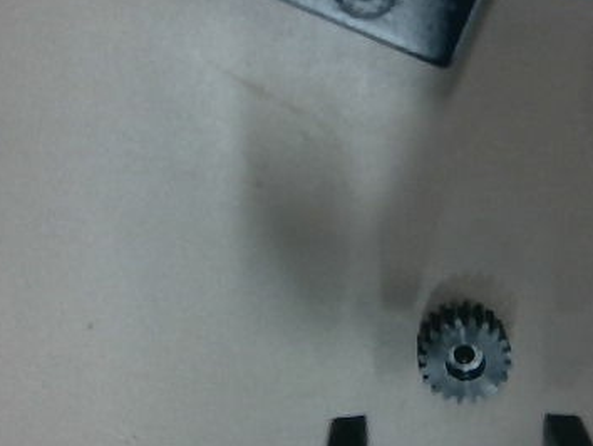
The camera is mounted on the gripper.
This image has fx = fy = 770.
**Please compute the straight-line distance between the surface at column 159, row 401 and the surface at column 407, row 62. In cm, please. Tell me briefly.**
Just about 11.0 cm.

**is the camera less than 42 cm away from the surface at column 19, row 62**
Yes.

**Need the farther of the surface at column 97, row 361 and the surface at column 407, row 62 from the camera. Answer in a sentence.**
I'd go with the surface at column 97, row 361.

